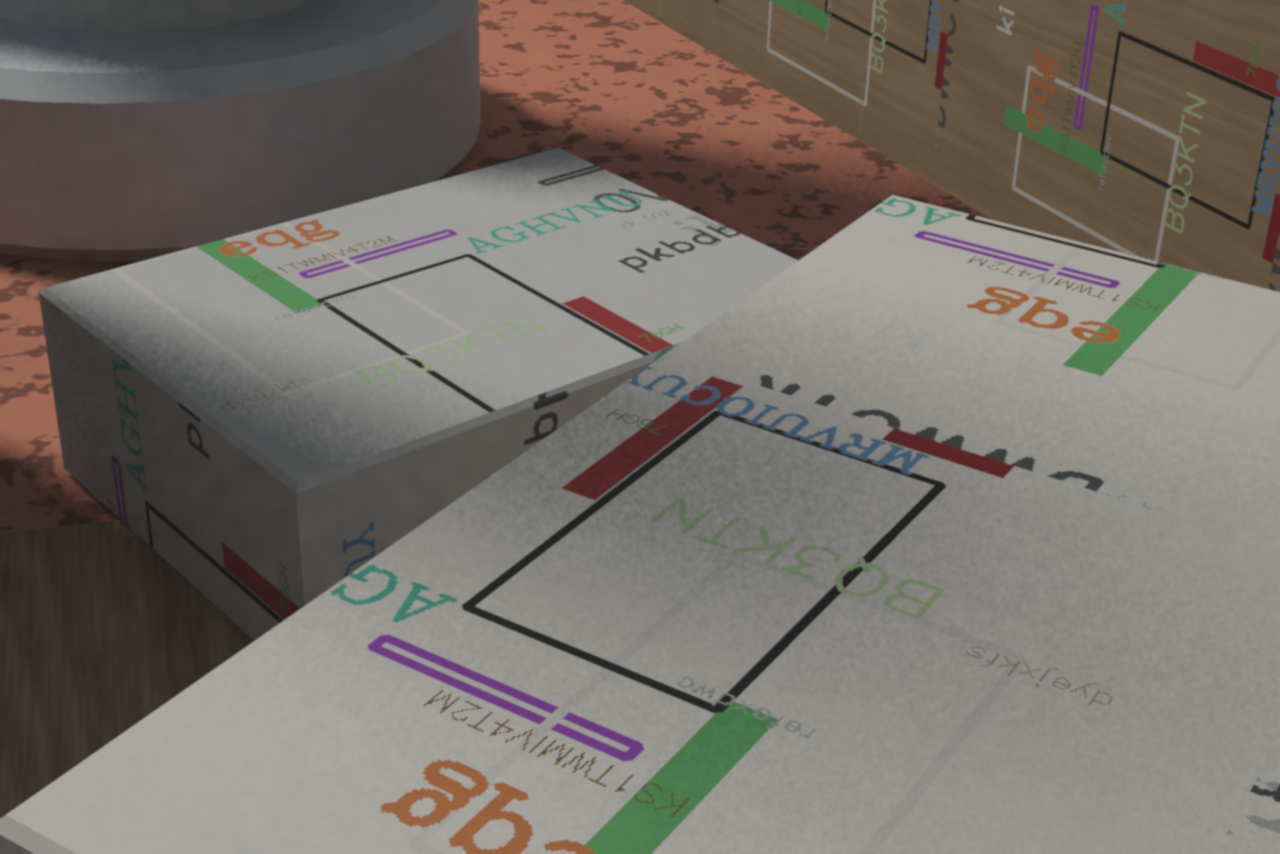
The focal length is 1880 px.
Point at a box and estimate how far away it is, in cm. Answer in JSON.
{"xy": [369, 363], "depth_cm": 23.9}
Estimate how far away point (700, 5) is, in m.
0.885
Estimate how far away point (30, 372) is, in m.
0.298
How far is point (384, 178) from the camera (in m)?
0.348
